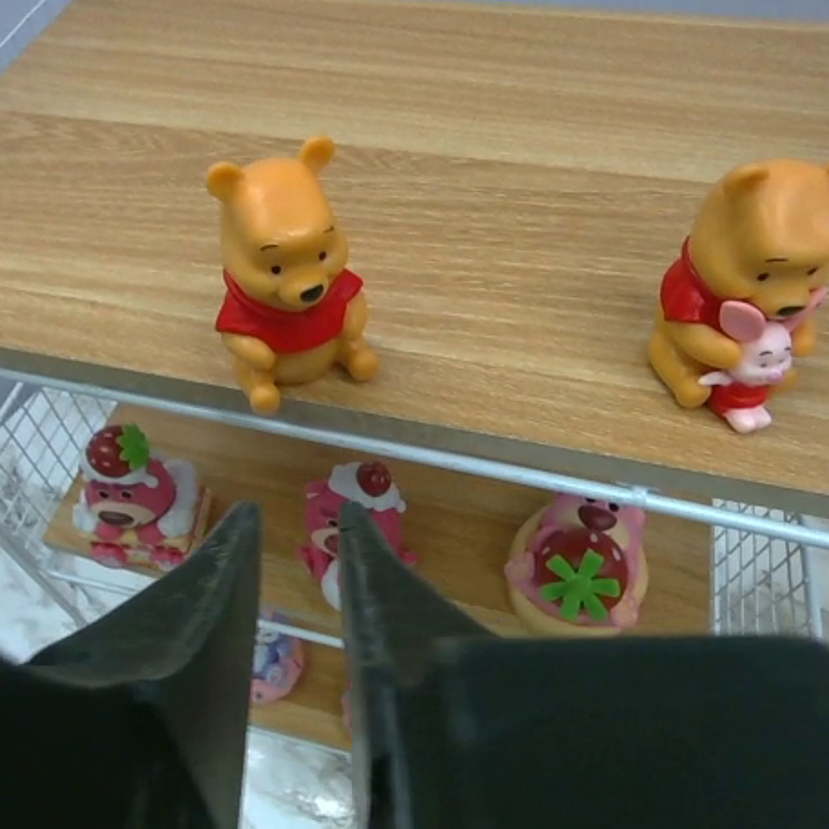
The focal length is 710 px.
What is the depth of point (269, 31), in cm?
25.3
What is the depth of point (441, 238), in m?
0.184
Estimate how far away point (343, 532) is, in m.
0.124
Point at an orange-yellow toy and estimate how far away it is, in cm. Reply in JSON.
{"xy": [292, 318], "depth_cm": 13.9}
